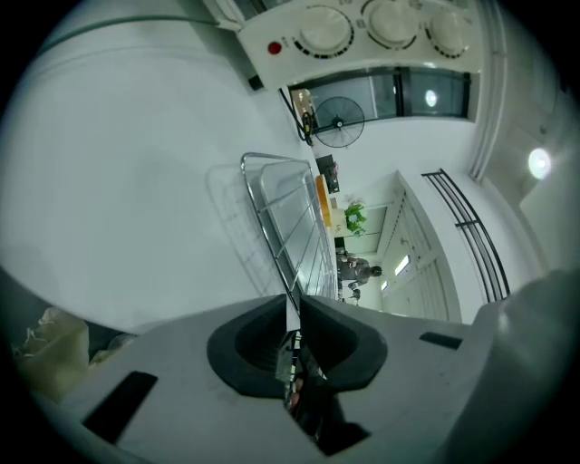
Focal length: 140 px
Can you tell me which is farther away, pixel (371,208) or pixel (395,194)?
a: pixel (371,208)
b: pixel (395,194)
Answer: a
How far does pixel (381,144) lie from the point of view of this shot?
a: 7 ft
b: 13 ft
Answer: a
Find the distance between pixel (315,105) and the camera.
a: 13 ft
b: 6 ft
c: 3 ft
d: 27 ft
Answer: b
